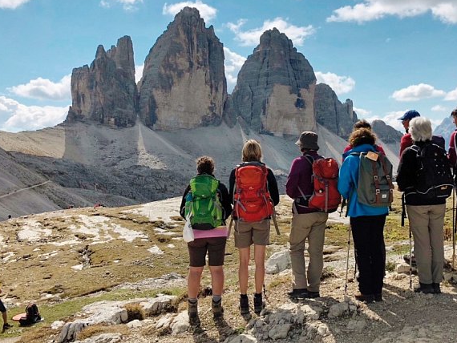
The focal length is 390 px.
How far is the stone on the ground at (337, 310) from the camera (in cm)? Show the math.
Edge pixels: (327, 313), (349, 306)
True size ≈ 37.8 cm
Size in pixels = √((349 - 327)² + (313 - 306)²) = 23 px
Distance = focal length × true size / size in pixels = 390 × 37.8 / 23 = 641.0 cm
